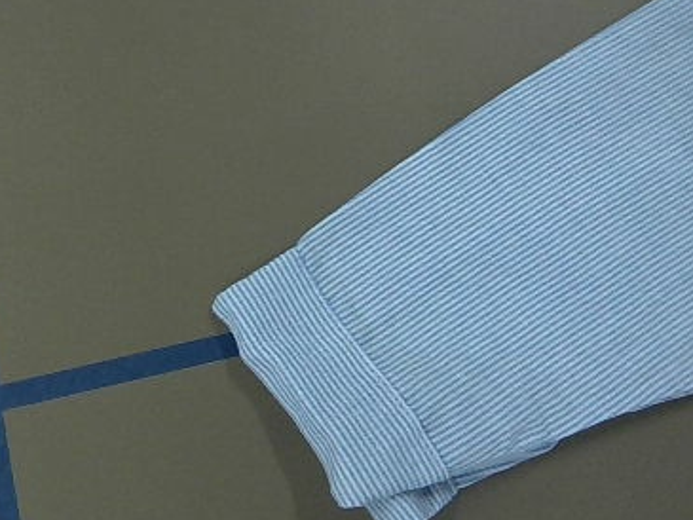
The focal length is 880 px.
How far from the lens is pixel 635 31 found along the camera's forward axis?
0.396 meters

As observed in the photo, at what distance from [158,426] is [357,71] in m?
0.169

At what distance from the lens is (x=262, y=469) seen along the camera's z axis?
35.2cm

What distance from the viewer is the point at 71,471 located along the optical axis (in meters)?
0.340

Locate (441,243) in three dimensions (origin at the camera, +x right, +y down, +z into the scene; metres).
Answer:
(0.039, -0.007, 0.369)

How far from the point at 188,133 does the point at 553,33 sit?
166 millimetres

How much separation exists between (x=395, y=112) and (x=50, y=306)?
0.165 metres

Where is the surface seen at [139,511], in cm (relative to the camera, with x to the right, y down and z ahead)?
(-8.0, 9.7, 34.2)

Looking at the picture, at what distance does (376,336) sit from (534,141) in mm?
108

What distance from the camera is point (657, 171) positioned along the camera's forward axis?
0.388 metres

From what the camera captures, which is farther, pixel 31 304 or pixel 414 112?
pixel 414 112

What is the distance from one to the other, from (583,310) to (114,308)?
0.624 ft

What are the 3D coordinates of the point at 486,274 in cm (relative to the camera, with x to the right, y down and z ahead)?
(5.7, 0.5, 37.0)

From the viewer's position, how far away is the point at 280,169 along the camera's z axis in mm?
368

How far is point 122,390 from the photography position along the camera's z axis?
347 mm

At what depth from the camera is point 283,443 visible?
13.95 inches

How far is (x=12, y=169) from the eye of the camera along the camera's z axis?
0.351 metres

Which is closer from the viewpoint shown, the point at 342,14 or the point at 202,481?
the point at 202,481

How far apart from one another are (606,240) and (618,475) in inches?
3.71

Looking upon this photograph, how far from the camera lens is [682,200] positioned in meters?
0.387
